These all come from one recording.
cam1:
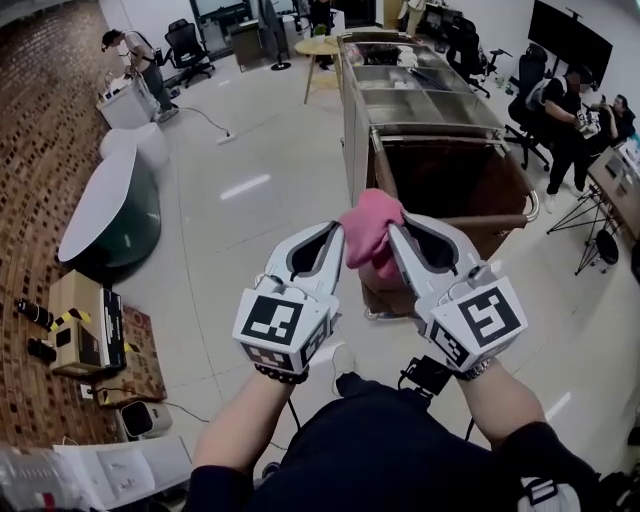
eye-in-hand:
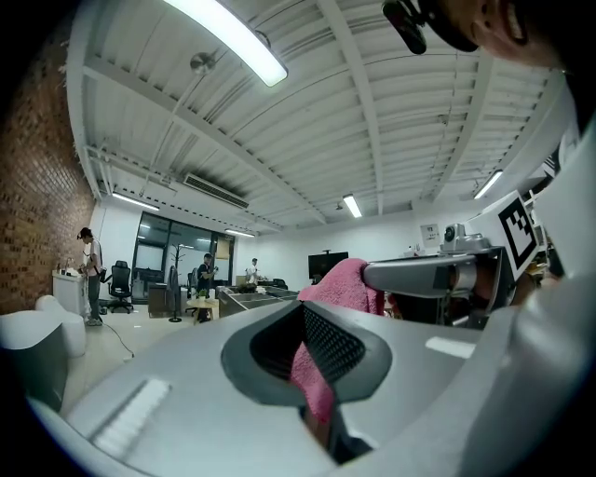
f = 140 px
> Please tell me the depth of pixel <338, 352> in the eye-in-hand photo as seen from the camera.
6.6cm.
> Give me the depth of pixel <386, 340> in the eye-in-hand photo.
5.1cm.
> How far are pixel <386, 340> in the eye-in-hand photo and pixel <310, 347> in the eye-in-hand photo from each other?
6.3cm.
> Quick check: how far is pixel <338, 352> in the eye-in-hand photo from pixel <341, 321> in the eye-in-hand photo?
1.9cm.
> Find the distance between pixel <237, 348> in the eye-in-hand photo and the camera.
4.9cm.
